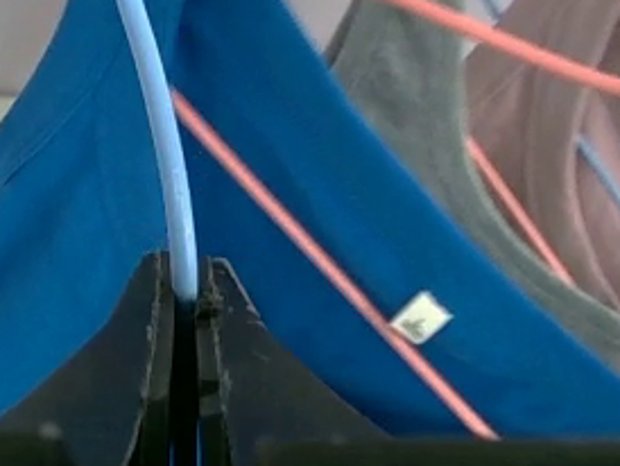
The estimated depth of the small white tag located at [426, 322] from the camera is 27.9 centimeters.
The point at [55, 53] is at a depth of 27.8 centimeters.
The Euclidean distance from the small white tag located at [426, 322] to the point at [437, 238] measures 2.8 centimeters.
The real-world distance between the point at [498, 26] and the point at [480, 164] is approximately 8.7 centimeters.
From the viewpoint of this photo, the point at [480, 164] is 35.5 centimeters away.
